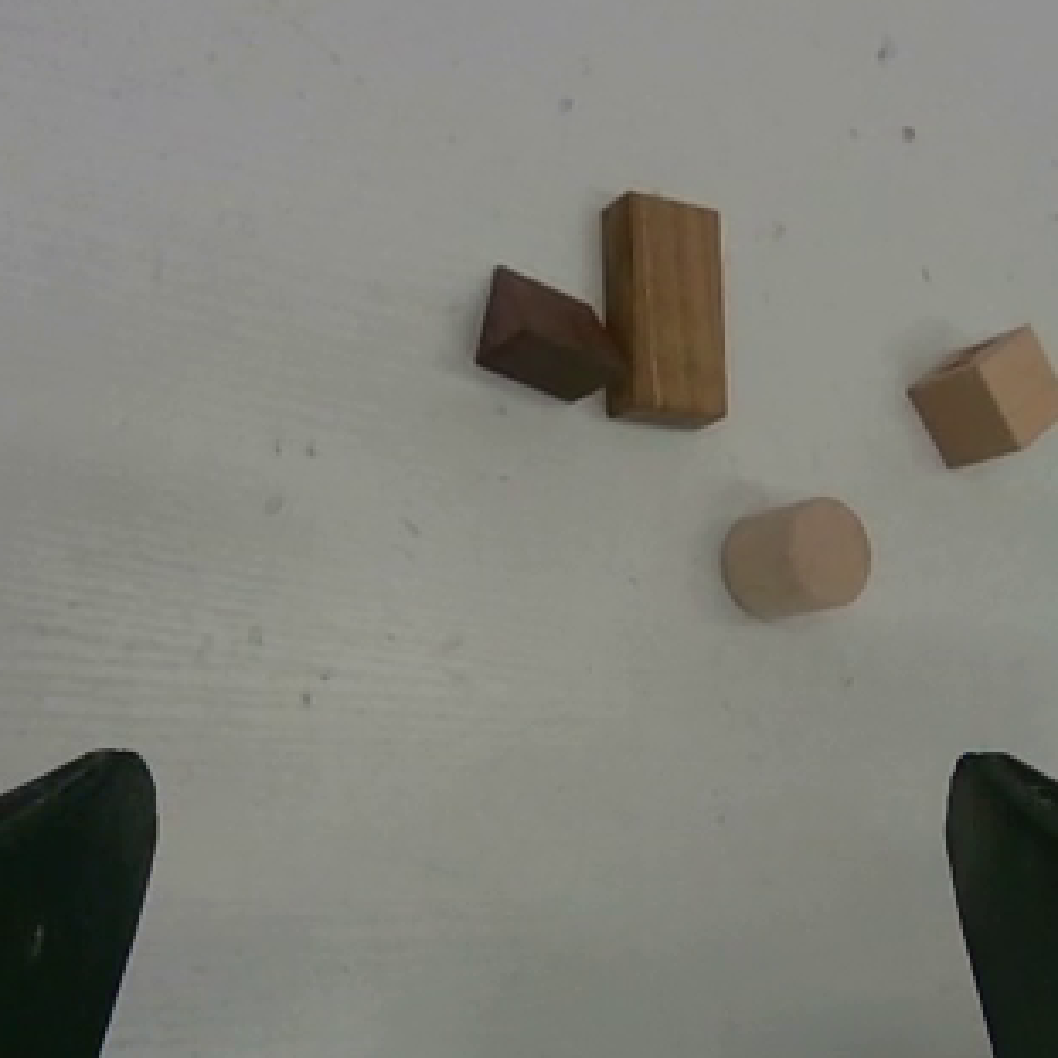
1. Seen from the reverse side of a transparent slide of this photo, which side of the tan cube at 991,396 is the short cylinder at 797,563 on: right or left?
Right.
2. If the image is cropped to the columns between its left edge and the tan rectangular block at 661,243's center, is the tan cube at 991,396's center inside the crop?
No.
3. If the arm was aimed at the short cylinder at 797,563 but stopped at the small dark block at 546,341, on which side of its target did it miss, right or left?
Left.
